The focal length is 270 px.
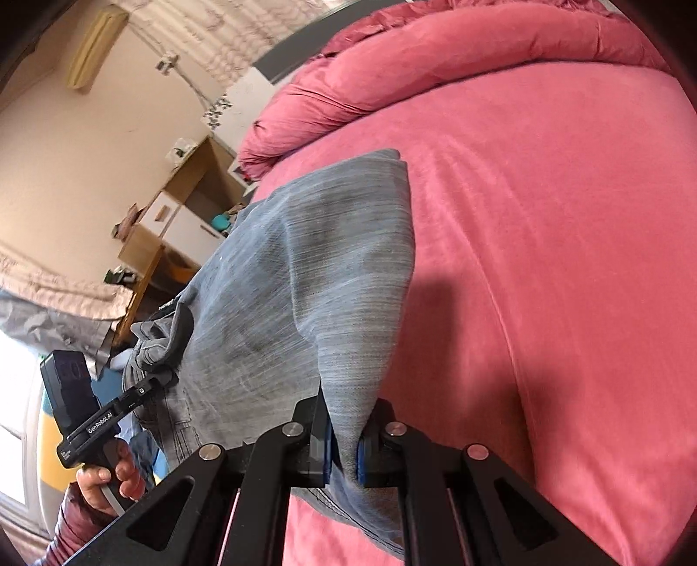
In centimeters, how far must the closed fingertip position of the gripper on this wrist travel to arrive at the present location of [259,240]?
9.9

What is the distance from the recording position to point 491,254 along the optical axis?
0.229 m

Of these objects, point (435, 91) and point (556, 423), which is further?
point (435, 91)

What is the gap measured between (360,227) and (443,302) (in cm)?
14.6

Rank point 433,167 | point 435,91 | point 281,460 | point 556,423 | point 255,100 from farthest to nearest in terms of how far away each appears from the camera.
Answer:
point 255,100 → point 435,91 → point 433,167 → point 556,423 → point 281,460

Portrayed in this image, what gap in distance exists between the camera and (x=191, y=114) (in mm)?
1319

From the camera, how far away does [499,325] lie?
0.198 meters

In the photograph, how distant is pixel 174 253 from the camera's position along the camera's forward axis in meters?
1.251

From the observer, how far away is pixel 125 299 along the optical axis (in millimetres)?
1012

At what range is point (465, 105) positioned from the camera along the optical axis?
0.362 meters

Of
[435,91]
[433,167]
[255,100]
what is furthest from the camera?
[255,100]

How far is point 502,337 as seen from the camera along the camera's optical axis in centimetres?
19.3

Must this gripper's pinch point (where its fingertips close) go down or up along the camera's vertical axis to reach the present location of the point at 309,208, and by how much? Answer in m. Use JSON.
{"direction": "up", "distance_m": 0.087}

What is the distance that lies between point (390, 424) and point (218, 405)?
16.2 cm

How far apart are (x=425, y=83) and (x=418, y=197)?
15.90 inches

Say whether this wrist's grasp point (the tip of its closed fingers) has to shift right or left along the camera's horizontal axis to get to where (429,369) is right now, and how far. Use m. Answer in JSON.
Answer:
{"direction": "right", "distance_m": 0.072}

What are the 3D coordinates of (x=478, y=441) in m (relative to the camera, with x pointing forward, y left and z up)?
(0.166, -0.103, -0.104)

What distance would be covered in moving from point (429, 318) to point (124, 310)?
1354 mm

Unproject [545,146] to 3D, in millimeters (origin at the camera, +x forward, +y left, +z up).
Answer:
(232, -265, 206)

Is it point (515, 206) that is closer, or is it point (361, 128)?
point (515, 206)

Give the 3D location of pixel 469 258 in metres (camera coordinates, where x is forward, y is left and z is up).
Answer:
(0.241, -0.124, 0.045)

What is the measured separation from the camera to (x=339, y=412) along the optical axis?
8.2 centimetres

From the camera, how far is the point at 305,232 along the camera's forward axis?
13.4cm

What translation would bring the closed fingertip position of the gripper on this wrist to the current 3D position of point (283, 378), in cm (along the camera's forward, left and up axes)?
(3.0, 3.8, -0.9)

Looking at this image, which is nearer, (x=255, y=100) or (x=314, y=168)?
(x=314, y=168)

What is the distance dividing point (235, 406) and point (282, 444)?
5.05 inches

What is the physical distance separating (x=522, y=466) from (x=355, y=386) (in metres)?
0.166
